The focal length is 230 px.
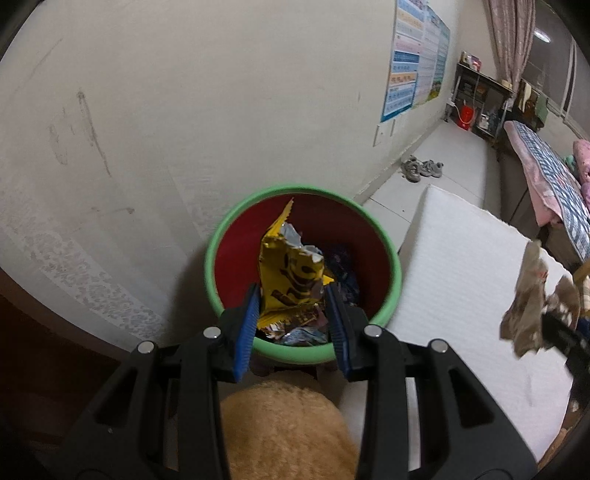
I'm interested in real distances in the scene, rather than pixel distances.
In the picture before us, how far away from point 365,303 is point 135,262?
0.375 meters

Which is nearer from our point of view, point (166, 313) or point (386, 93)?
point (166, 313)

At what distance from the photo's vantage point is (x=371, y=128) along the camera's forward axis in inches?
27.12

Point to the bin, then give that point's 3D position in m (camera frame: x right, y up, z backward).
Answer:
(221, 236), at (-0.097, -0.005, -0.294)

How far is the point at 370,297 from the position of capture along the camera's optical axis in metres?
0.304

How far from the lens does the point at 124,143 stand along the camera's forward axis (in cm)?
20.7

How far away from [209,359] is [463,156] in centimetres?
204.8

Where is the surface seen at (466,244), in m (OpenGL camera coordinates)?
(0.295, -0.020, -0.306)

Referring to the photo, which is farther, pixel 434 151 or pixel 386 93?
pixel 434 151

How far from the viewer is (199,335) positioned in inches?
2.97

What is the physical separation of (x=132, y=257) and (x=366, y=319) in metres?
0.362

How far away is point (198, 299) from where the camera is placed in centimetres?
49.1

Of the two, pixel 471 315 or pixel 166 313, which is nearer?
pixel 471 315

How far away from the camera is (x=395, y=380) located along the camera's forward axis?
53 millimetres

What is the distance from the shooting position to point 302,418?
0.138 m

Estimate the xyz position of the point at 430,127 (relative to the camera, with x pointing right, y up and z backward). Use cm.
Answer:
(113.1, 87.1, -148.9)

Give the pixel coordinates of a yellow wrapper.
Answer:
(291, 273)

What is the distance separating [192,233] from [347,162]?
52.3 centimetres

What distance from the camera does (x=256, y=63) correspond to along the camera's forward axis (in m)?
0.274
